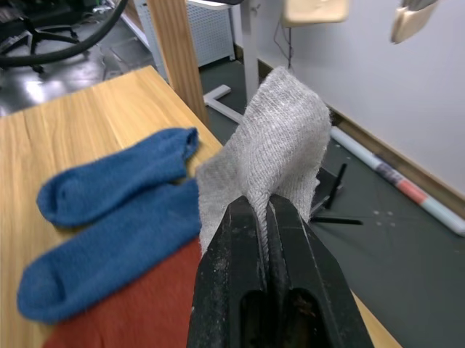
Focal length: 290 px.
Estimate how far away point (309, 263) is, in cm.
6.4
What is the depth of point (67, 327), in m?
0.199
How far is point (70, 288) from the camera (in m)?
0.217
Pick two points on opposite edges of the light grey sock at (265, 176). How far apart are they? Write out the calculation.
Physical span ≈ 4.1 cm
Endpoints: (224, 146), (310, 210)
Span in pixels = √((310 - 224)² + (210 - 146)²) = 107 px
